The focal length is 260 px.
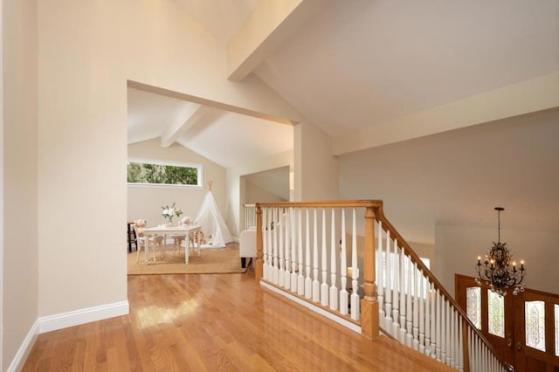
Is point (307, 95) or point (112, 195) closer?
point (112, 195)

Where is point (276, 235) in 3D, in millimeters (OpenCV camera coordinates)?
(-35, 565, 3016)

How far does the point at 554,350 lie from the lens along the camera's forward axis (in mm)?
4586

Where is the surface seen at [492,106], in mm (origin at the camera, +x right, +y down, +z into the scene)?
(1930, -725, 2389)

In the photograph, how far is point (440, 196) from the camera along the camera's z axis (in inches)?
159

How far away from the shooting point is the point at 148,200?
7016 mm

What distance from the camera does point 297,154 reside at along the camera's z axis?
398 centimetres

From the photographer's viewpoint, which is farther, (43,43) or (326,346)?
(43,43)

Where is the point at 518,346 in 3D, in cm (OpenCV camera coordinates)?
(449, 302, 495)

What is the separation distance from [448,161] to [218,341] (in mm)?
3301

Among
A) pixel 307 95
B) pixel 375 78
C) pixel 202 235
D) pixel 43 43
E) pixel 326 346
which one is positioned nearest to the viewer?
pixel 326 346

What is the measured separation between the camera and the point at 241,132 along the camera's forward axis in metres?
5.48

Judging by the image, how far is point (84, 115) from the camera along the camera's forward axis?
2.29 m

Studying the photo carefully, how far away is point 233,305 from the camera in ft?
8.48

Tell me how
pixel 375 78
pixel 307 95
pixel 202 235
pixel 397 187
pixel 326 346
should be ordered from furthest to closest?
pixel 202 235 → pixel 397 187 → pixel 307 95 → pixel 375 78 → pixel 326 346

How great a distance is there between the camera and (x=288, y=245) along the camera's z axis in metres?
2.81

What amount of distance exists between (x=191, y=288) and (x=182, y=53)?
107 inches

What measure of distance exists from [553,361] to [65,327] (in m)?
7.21

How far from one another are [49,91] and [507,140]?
14.1 feet

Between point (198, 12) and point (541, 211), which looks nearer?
point (198, 12)

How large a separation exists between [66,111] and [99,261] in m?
1.32

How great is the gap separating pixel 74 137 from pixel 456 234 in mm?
5953

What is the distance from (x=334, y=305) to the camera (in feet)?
7.23
